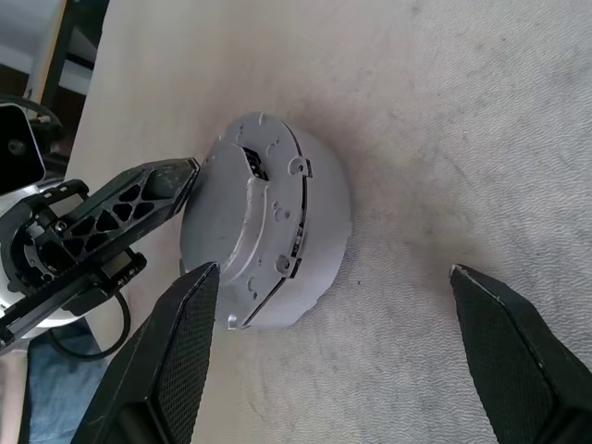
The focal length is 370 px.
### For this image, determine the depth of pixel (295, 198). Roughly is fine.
About 0.12 m.

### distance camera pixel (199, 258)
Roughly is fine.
About 0.15 m.

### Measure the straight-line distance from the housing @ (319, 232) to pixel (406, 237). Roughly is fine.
About 0.03 m.

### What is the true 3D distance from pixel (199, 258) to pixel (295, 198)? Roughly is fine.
About 0.05 m.

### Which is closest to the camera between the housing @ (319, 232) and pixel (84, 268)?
The housing @ (319, 232).

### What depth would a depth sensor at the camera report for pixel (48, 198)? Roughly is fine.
About 0.16 m.

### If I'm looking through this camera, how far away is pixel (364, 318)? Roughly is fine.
About 0.13 m.

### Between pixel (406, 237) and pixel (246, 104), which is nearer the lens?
Pixel (406, 237).

